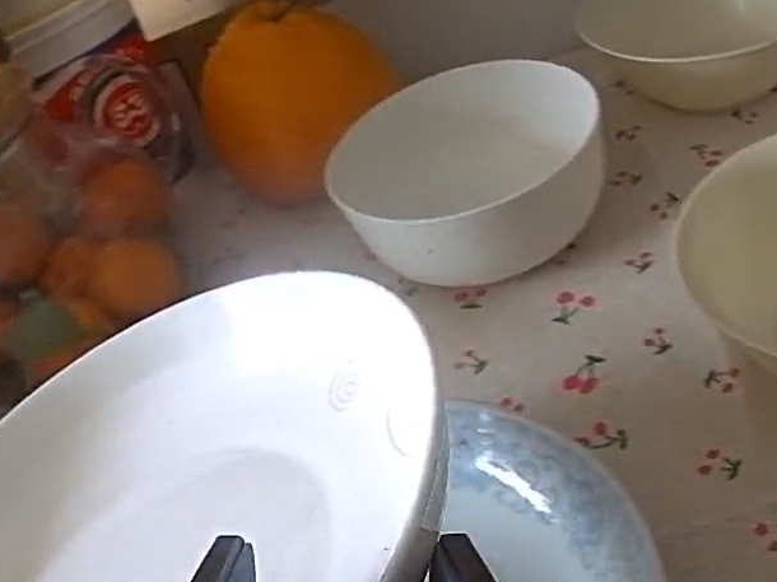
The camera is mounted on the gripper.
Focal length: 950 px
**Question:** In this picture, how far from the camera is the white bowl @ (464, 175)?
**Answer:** Approx. 400 mm

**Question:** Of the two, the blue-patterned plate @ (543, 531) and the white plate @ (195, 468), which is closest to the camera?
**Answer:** The white plate

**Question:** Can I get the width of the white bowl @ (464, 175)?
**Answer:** Approx. 104 mm

